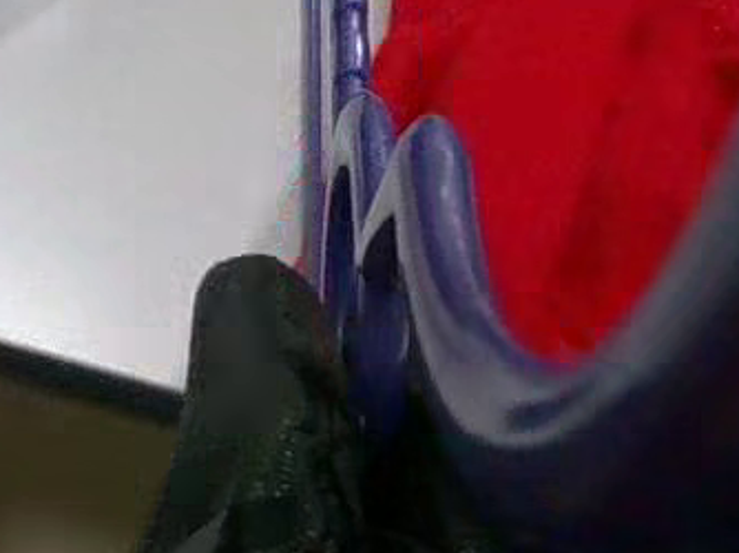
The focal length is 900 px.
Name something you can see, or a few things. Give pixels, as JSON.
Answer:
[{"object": "purple hanger", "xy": [332, 14]}]

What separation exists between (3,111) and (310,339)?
1.009 ft

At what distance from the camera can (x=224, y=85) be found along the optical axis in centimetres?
37.3

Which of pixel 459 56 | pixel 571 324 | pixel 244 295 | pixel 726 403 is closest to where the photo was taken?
pixel 726 403

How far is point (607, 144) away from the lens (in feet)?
0.979

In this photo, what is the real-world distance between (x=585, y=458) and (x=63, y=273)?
0.241m

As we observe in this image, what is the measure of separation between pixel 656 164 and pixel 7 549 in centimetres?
84.5

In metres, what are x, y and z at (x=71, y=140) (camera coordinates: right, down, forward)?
(-0.115, -0.052, 0.332)

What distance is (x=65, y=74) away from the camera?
367 mm

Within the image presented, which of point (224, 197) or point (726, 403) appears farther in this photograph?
point (224, 197)

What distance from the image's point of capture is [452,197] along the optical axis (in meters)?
0.078

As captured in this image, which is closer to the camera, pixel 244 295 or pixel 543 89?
pixel 244 295

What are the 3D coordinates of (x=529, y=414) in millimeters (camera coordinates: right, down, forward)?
(12, 11, 72)

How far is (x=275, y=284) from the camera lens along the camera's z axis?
8.4 cm

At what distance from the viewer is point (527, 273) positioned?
0.252 m

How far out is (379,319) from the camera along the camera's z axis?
0.275 ft

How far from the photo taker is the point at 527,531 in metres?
0.071

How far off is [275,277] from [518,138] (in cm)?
22.4
